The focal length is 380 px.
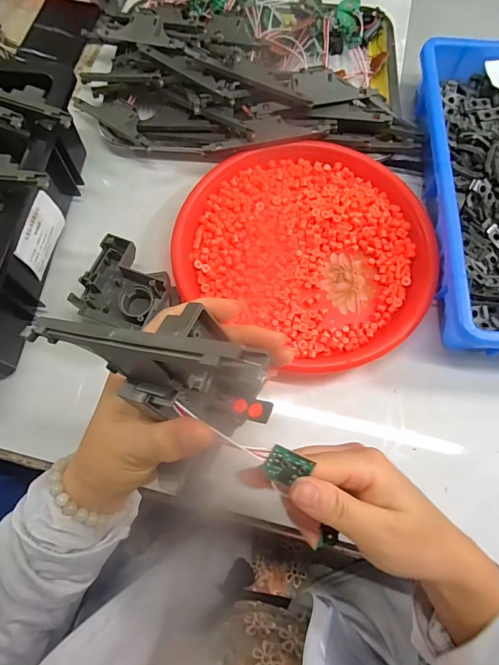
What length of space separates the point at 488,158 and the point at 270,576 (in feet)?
1.525

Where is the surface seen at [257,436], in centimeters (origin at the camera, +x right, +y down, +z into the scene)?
(0.7, 9.2, 32.9)

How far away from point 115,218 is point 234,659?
42.4 cm

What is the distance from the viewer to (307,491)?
0.197 meters

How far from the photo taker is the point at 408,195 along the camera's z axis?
1.304ft

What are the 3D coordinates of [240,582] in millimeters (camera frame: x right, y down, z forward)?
(-8, 228, 343)

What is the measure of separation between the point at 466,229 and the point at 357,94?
0.190m

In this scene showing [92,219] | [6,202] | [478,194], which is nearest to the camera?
[6,202]

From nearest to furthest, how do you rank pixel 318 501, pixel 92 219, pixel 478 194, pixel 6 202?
pixel 318 501 → pixel 6 202 → pixel 478 194 → pixel 92 219

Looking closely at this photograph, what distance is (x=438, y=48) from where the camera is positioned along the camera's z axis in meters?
0.427

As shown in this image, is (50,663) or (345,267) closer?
(50,663)

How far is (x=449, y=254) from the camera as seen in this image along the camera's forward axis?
13.35 inches

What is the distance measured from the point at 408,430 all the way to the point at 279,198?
26.4 cm

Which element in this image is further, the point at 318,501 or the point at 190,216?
the point at 190,216

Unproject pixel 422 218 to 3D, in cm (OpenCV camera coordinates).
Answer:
(17.8, -11.8, 38.6)

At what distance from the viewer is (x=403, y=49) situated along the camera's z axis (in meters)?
0.505

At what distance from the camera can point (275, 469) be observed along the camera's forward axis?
0.200 metres

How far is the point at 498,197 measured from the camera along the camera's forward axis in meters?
0.395

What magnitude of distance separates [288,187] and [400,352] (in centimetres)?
20.9

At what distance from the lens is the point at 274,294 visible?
0.372m

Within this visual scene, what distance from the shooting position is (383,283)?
38.0 cm

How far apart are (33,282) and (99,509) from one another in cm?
23.4

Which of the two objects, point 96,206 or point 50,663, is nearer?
point 50,663
